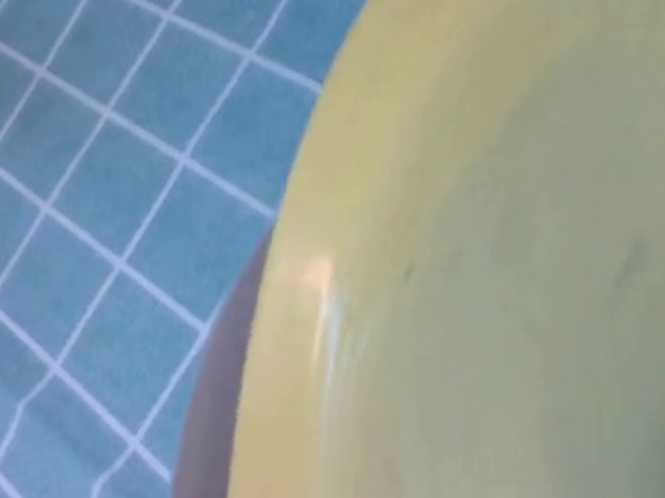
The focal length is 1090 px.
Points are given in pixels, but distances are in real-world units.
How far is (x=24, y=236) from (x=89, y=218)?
3.4cm

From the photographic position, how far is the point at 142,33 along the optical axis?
16.62 inches

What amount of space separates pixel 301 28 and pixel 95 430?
0.152m

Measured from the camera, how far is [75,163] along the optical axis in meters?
0.416

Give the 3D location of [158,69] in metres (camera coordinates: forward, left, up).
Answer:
(0.409, 0.065, 0.067)

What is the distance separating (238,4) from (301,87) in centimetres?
5.2

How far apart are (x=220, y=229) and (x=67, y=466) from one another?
93mm

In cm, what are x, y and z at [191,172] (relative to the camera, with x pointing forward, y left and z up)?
(38.0, 4.9, 2.7)

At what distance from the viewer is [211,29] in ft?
1.315

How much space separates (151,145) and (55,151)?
51mm

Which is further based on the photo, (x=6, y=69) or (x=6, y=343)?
(x=6, y=69)

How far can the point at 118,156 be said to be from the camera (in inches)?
15.89

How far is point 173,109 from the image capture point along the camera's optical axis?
15.61 inches

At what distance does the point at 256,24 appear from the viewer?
389 mm

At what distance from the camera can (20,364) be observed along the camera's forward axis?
390 mm

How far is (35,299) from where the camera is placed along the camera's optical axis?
0.399 metres

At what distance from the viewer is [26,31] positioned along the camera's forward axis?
1.527 ft

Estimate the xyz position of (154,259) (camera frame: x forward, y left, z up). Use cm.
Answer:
(37.4, 6.1, -0.4)

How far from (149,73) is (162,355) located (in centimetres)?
11.7
